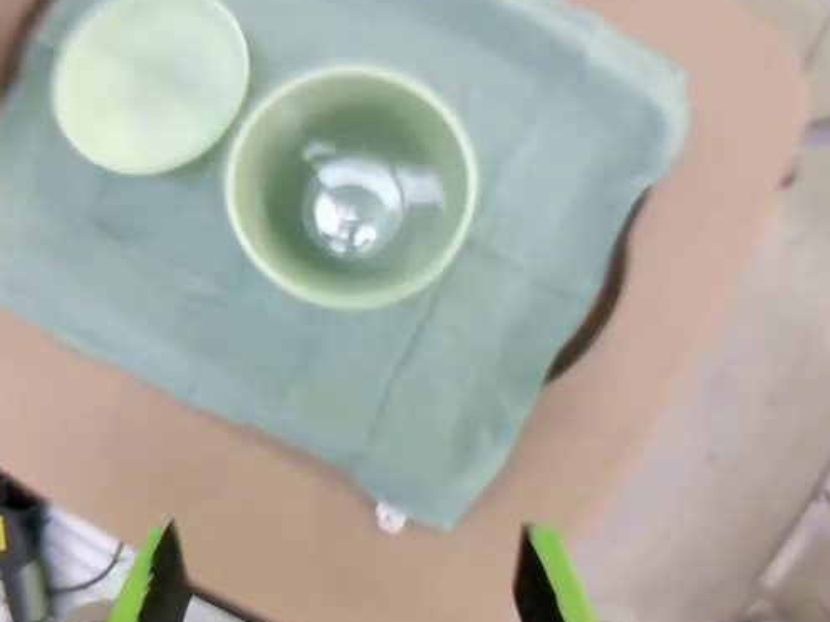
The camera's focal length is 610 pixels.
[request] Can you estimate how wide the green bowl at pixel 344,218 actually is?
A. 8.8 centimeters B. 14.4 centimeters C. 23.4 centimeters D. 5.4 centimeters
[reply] A.
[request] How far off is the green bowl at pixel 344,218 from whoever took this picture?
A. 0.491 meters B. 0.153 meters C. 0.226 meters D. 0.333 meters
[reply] D.
